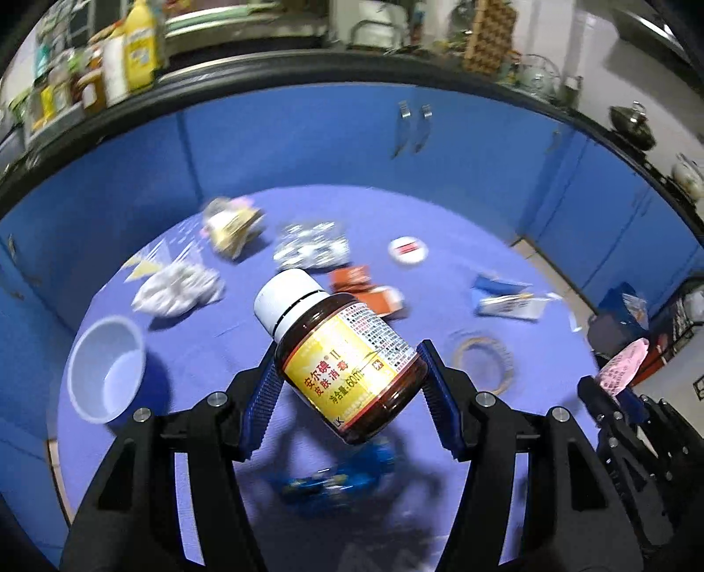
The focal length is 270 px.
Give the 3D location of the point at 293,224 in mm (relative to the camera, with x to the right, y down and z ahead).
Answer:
(-68, -69, 305)

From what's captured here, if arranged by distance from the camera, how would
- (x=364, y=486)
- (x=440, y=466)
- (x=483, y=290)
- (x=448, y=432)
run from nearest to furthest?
(x=448, y=432) < (x=364, y=486) < (x=440, y=466) < (x=483, y=290)

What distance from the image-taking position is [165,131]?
0.236 meters

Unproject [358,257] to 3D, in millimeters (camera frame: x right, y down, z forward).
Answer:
(7, -28, 291)

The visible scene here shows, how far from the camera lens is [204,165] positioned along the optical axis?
30.2 cm

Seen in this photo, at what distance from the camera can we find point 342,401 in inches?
3.38

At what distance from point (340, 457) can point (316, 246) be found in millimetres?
205

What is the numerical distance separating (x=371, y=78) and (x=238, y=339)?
393mm

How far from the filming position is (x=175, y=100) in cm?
21.6

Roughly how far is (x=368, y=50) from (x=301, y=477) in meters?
1.025

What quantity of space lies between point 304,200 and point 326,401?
31.2 cm

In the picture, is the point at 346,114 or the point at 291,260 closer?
the point at 291,260

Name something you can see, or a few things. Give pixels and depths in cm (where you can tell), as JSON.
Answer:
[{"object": "round purple table", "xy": [247, 484], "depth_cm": 14.2}, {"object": "foil blister pack", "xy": [310, 251], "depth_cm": 28.3}, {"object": "brown medicine bottle", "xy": [347, 365], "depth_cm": 8.8}, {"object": "white bowl", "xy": [105, 367]}]

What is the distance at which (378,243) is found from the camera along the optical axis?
0.309m

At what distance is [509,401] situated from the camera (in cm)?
19.5

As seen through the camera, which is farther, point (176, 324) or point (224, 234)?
point (224, 234)

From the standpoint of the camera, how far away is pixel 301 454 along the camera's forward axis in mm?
163

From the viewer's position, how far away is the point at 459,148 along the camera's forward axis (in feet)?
1.760
